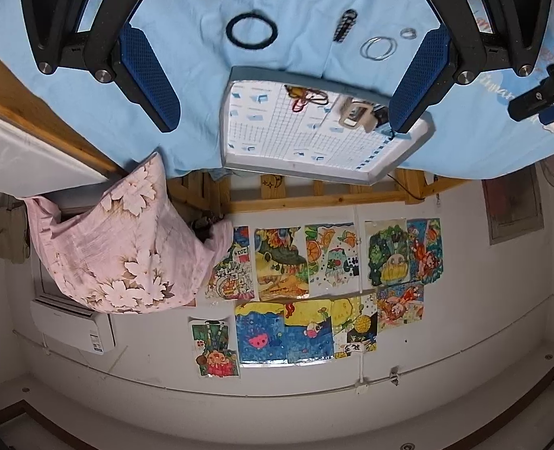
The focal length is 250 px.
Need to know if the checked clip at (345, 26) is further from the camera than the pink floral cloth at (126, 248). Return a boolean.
False

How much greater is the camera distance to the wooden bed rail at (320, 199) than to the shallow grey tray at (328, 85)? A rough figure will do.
92 cm.

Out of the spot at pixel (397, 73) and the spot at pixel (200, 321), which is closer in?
The spot at pixel (397, 73).

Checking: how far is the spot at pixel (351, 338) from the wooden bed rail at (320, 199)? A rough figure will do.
77 cm.

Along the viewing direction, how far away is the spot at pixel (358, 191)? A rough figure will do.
121 cm.

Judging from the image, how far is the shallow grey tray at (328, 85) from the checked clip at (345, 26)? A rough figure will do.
10 cm.

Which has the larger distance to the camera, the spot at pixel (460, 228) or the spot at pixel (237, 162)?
The spot at pixel (460, 228).

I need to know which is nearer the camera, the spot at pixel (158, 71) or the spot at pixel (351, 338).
The spot at pixel (158, 71).

